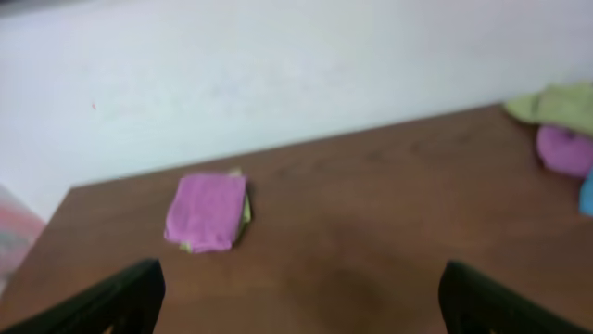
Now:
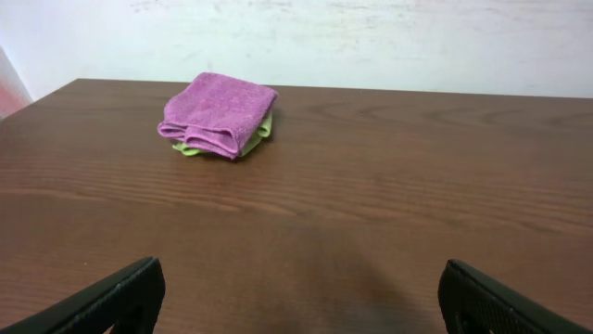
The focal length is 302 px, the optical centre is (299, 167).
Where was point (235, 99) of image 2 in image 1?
[217, 198]
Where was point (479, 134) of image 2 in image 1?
[408, 168]
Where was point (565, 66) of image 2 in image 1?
[465, 85]
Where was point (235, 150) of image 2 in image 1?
[229, 245]
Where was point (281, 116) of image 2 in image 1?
[255, 188]
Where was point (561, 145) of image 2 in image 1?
[467, 163]
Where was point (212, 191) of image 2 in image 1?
[221, 279]
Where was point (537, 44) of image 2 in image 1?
[440, 74]
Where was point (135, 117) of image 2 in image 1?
[138, 220]
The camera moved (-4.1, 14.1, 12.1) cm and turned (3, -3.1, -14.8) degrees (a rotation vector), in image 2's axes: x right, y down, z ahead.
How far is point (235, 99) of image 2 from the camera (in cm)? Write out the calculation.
Match in image 1: (217, 198)
Lens distortion: small
Without the rotation = (217, 198) rotated by (-3, 3.1, 14.8) degrees = (227, 194)
Parallax in y = 194 - 99 = 95 px
Pixels from centre = 194 - 167 = 27 px
Depth = (focal length * move down - pixels from centre * move ahead) / parallax = (302 * 14.1 - 27 * 12.1) / 95 = (4258.2 - 326.7) / 95 = 3931.5 / 95 = 41.4 cm
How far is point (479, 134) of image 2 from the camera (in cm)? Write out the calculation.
Match in image 1: (408, 168)
Lens distortion: small
Without the rotation = (408, 168) rotated by (-3, 3.1, 14.8) degrees = (421, 215)
Parallax in y = 215 - 134 = 81 px
Pixels from centre = 215 - 167 = 48 px
Depth = (focal length * move down - pixels from centre * move ahead) / parallax = (302 * 14.1 - 48 * 12.1) / 81 = (4258.2 - 580.8) / 81 = 3677.4 / 81 = 45.4 cm
